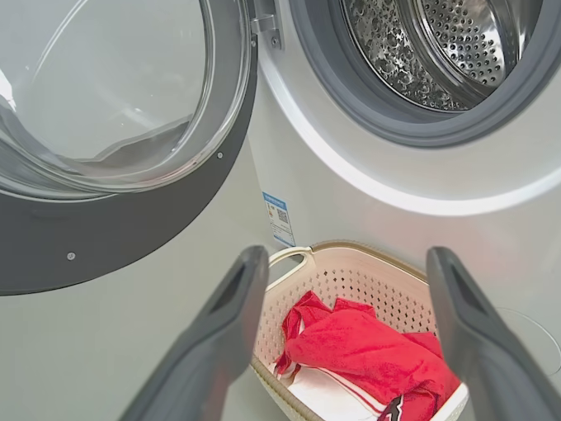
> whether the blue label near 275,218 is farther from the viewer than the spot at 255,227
No
